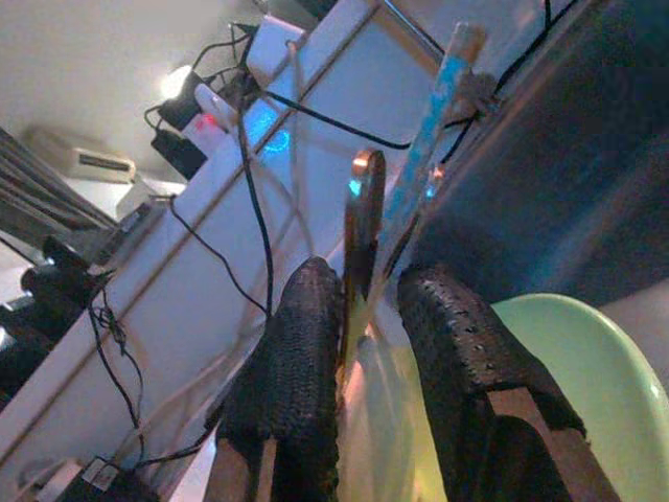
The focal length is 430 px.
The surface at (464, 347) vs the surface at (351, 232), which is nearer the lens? The surface at (464, 347) is in front.
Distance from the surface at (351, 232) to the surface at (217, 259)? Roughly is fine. About 19 inches.
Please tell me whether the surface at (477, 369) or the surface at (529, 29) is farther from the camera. The more distant is the surface at (529, 29).
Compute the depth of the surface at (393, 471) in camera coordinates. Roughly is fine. Approximately 7 inches.
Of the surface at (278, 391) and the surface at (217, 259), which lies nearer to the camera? I'd say the surface at (278, 391).
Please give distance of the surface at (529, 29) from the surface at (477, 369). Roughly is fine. 25 inches
